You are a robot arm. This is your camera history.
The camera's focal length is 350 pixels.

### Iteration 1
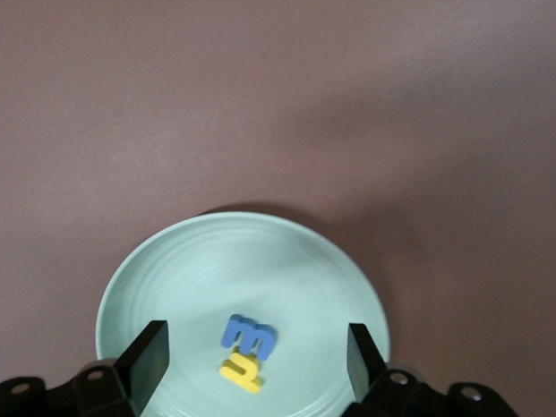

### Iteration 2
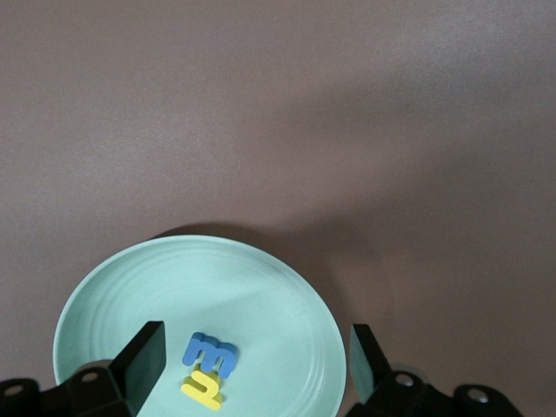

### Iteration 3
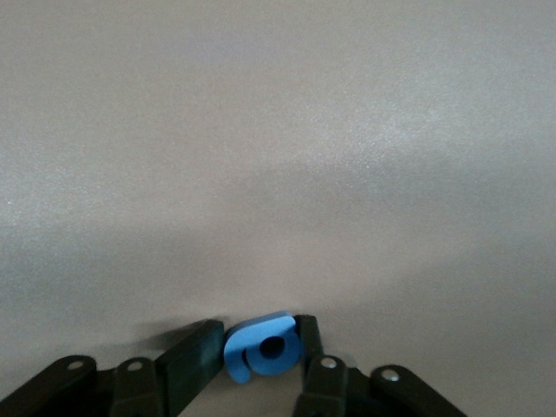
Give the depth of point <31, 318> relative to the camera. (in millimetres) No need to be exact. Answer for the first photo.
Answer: 264mm.
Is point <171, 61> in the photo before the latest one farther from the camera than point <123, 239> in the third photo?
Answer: Yes.
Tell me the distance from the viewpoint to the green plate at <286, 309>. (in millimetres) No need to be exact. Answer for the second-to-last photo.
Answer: 247mm.
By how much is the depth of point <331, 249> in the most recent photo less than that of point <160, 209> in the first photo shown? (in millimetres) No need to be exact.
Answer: 86mm.
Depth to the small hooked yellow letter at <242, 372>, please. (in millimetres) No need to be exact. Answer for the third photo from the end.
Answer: 254mm.
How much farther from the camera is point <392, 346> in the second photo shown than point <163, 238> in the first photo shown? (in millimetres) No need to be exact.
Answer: 34mm.
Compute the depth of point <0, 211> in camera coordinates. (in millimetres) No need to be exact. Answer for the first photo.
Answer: 248mm.
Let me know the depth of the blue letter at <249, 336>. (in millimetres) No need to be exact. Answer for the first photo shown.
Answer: 248mm.
